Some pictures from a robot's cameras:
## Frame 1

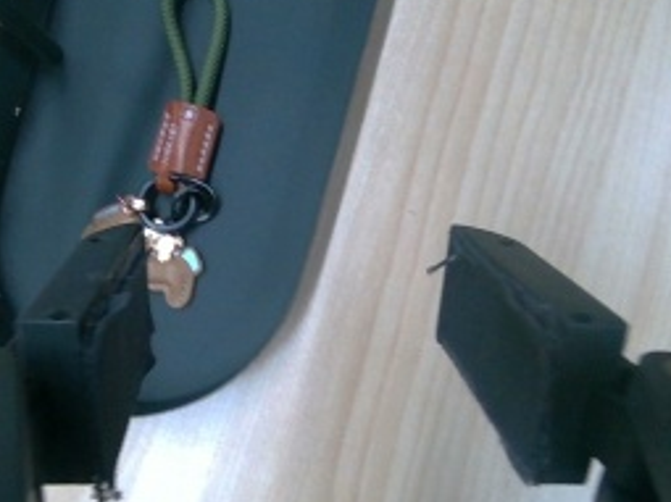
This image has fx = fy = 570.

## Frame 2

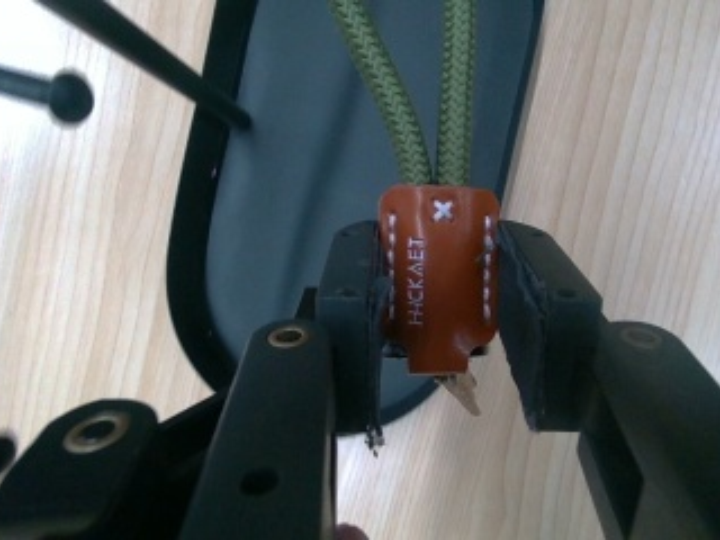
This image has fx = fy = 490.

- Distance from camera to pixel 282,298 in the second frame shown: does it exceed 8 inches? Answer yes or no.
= Yes.
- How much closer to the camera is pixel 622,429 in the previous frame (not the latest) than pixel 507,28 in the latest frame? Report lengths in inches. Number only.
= 6.5
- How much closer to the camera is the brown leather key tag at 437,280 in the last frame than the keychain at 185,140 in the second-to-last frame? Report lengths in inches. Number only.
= 5.5
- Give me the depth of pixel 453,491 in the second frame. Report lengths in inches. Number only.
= 10.1
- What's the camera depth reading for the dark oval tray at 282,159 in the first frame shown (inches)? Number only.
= 10.0
